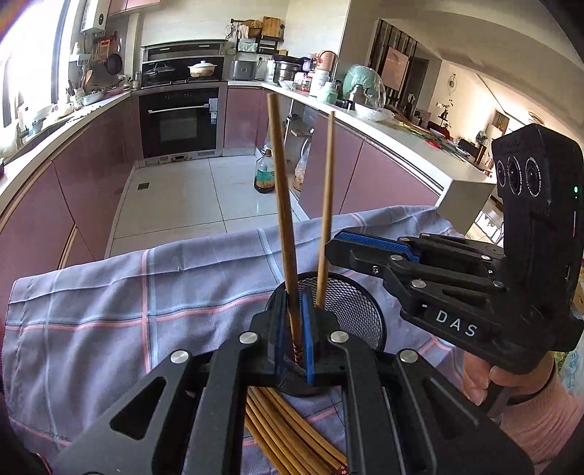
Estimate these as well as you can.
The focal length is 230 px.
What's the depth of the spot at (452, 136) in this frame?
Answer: 352.9 centimeters
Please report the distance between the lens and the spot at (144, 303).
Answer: 21.2 centimeters
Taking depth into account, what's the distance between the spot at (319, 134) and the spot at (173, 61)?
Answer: 176.5 centimeters
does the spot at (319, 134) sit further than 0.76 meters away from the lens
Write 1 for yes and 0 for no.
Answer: 1
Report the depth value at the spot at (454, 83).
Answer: 282.6 centimeters
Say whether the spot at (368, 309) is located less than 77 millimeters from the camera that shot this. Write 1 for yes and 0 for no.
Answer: 0
